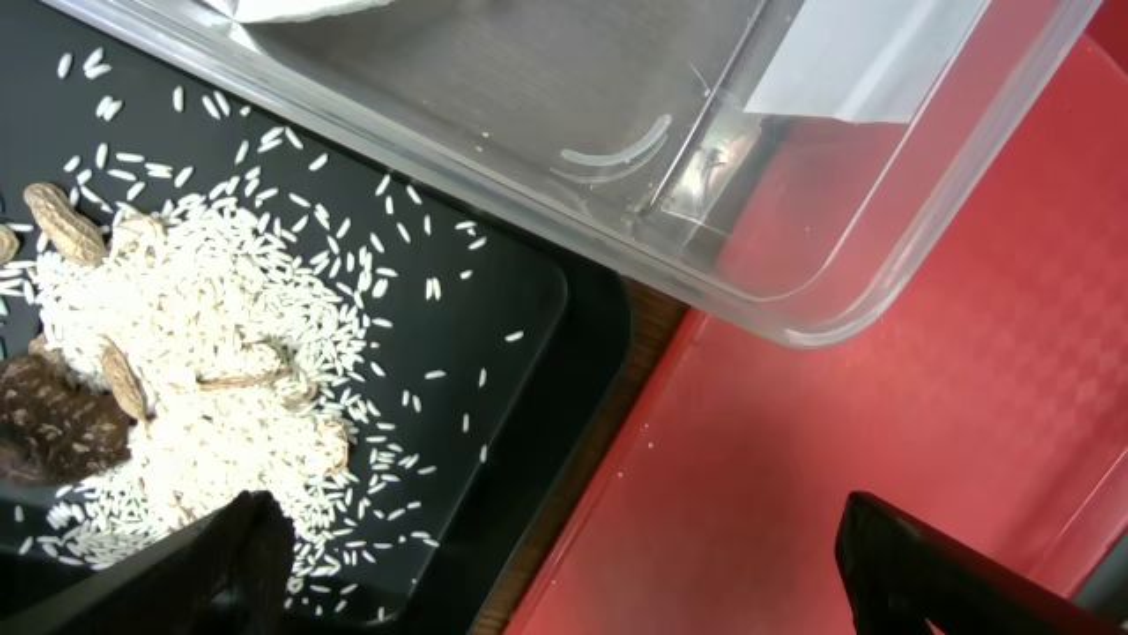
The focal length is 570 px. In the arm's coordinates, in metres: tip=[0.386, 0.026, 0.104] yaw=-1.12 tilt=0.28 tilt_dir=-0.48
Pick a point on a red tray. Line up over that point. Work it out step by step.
Red tray: at (957, 413)
Going straight down, the gripper lands at: (489, 326)
Gap right in the picture ≈ 0.219 m
Gap up in the picture ≈ -0.057 m
Picture right, in the arm's axes = (cos(yaw), sin(yaw)) = (cos(-1.12), sin(-1.12)) = (0.436, -0.900)
Picture up, in the arm's axes = (-sin(yaw), cos(yaw)) = (0.900, 0.436)
Move = gap right × picture right + gap up × picture up = 0.219 × (0.436, -0.900) + (-0.057) × (0.900, 0.436) = (0.044, -0.222) m
New position = tip + move = (0.386, 0.026) + (0.044, -0.222) = (0.430, -0.196) m
Distance to move = √(0.044² + (-0.222)²) = 0.226 m
Lined up before the move (within 0.02 m)? 0.226 ≥ 0.02, so no
